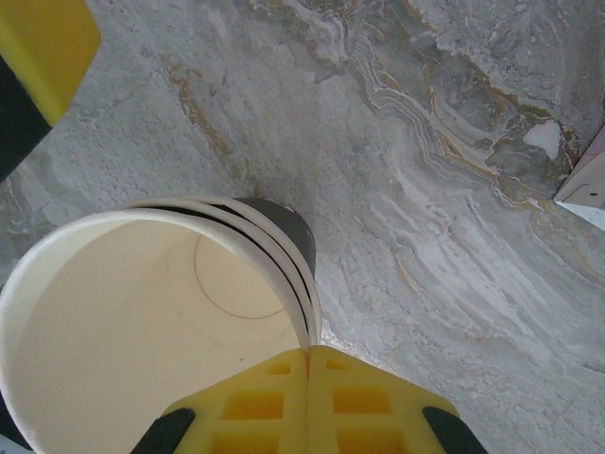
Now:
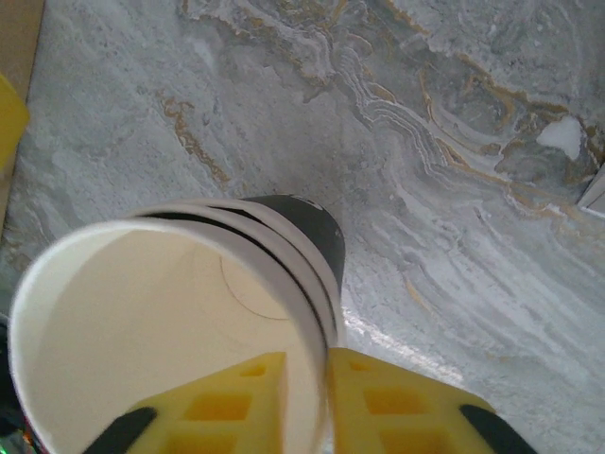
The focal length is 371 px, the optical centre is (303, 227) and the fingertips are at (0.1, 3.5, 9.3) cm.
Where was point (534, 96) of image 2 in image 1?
[524, 99]
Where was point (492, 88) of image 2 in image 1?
[489, 88]
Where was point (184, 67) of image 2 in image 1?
[196, 35]
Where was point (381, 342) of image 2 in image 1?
[369, 322]
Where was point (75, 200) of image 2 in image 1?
[56, 161]
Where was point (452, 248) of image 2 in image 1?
[442, 233]
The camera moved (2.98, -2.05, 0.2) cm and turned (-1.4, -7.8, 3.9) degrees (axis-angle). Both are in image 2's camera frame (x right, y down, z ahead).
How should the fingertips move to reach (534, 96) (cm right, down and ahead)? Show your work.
In image 1: (524, 99)
Lens distortion: small
Without the rotation = (524, 99) rotated by (1.4, 7.8, -3.9) degrees = (591, 57)
Parallax in x = 591 − 534 = 57 px
Pixels from centre = 591 − 303 = 288 px
Depth = (focal length × move right − pixels from centre × move ahead) / parallax = (371 × 2.98 − 288 × 0.2) / 57 = (1105.58 − 57.6) / 57 = 1047.98 / 57 = 18.4 cm
Right of the camera ≈ 11.6 cm
Down from the camera ≈ -6.6 cm
Offset = (right, down, depth) − fingertips = (11.6, -6.6, 18.4) − (0.1, 3.5, 9.3) = (11.5, -10.1, 9.1) cm
Would closing now pinch that exact spot? no
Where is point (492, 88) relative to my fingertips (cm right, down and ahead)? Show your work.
In image 1: (489, 88)
Lens distortion: small
Without the rotation = (489, 88) rotated by (1.4, 7.8, -3.9) degrees = (548, 50)
Parallax in x = 548 − 492 = 56 px
Pixels from centre = 548 − 303 = 245 px
Depth = (focal length × move right − pixels from centre × move ahead) / parallax = (371 × 2.98 − 245 × 0.2) / 56 = (1105.58 − 49) / 56 = 1056.58 / 56 = 18.9 cm
Right of the camera = (x − centre x) × depth / focal length = (492 − 303) × 18.9 / 371 = 9.6 cm
Down from the camera = (y − centre y) × depth / focal length = (88 − 227) × 18.9 / 371 = -7.1 cm
Offset = (right, down, depth) − fingertips = (9.6, -7.1, 18.9) − (0.1, 3.5, 9.3) = (9.5, -10.6, 9.6) cm
Would closing now pinch that exact spot? no
